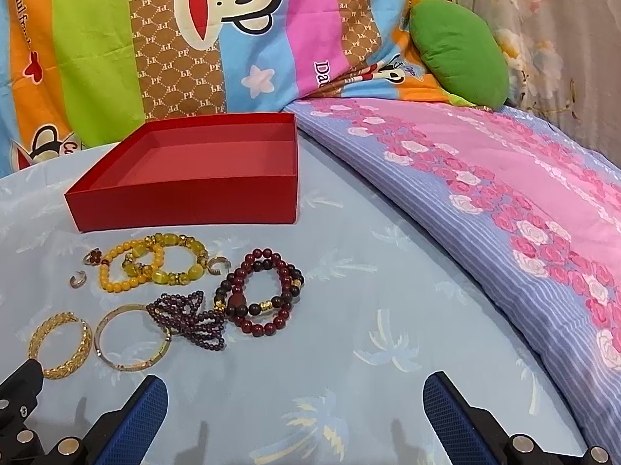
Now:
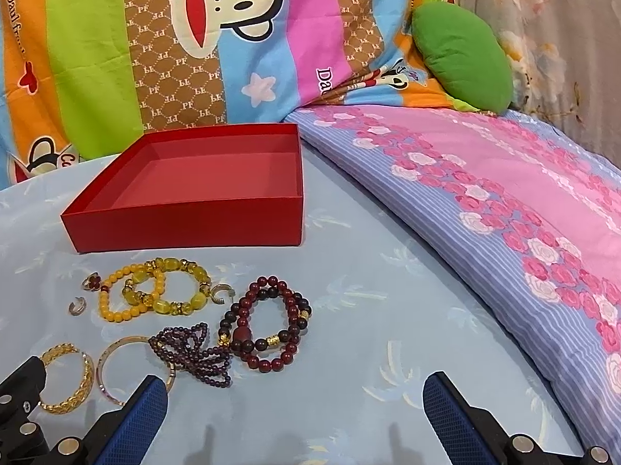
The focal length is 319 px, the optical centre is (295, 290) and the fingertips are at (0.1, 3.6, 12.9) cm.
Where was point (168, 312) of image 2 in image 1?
[166, 282]
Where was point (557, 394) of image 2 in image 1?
[547, 365]
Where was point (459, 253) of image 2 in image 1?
[448, 231]
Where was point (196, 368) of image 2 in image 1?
[191, 332]
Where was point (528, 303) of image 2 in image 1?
[516, 277]
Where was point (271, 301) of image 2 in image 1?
[265, 272]
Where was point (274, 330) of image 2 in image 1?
[267, 296]
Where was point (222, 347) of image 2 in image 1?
[217, 311]
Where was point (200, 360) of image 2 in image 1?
[195, 324]
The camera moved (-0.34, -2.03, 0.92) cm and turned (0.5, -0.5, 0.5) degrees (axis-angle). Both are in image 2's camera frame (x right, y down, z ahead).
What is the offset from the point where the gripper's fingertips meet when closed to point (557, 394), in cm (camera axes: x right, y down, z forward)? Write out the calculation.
Match in image 1: (547, 365)
Lens distortion: too large to triangulate
Estimated depth ~ 16.3 cm
Right of the camera ~ 19.0 cm
Down from the camera ~ 7.6 cm
Offset = (right, down, depth) - fingertips = (19.0, 7.6, 16.3) - (0.1, 3.6, 12.9) = (18.9, 4.0, 3.4) cm
Would closing now pinch that exact spot? no
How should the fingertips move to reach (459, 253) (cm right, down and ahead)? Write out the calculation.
Match in image 1: (448, 231)
Lens distortion: too large to triangulate
Estimated depth ~ 24.3 cm
Right of the camera ~ 13.8 cm
Down from the camera ~ -3.2 cm
Offset = (right, down, depth) - fingertips = (13.8, -3.2, 24.3) - (0.1, 3.6, 12.9) = (13.7, -6.8, 11.4) cm
Would closing now pinch that exact spot? no
